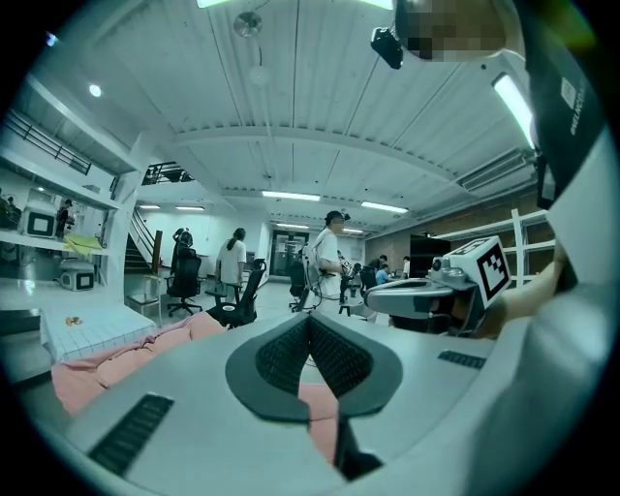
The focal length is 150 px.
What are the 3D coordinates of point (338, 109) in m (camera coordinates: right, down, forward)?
(0.357, -1.573, 1.341)

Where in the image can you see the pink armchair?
(117, 361)

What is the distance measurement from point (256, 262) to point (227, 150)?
6.615 ft

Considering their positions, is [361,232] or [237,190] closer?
[237,190]

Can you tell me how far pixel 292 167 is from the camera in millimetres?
2565

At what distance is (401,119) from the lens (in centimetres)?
128.5

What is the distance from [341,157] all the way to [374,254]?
3637 millimetres

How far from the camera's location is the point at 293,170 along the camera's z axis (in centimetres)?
264.6

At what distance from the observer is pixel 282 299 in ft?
11.592

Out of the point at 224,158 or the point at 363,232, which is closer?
the point at 224,158

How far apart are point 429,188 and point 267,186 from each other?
3.732m

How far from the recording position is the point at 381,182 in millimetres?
2755

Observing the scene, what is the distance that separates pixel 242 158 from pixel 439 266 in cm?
297.8

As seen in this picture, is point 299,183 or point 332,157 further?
point 299,183

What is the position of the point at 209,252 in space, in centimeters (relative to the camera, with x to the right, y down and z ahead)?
(-296.4, 25.4, 393.4)

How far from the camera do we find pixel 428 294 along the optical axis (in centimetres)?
12.0

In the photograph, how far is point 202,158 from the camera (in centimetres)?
217.6

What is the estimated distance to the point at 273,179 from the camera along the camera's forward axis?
3.010 m
